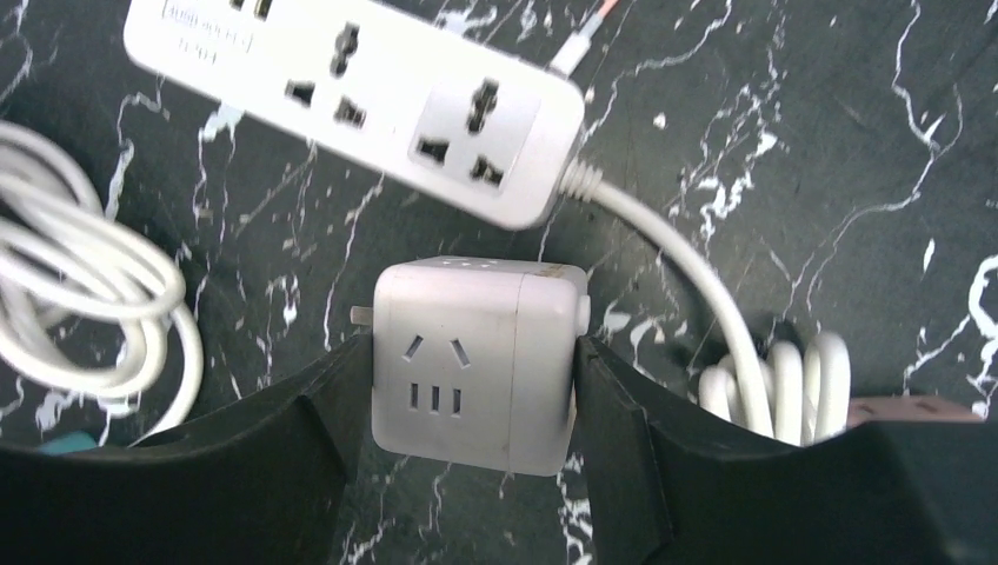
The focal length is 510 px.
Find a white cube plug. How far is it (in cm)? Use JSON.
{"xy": [471, 394], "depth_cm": 13.9}
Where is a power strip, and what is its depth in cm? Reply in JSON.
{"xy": [353, 82], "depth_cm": 16.5}
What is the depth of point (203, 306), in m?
0.216
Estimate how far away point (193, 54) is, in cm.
17.1
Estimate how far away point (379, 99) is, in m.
0.165
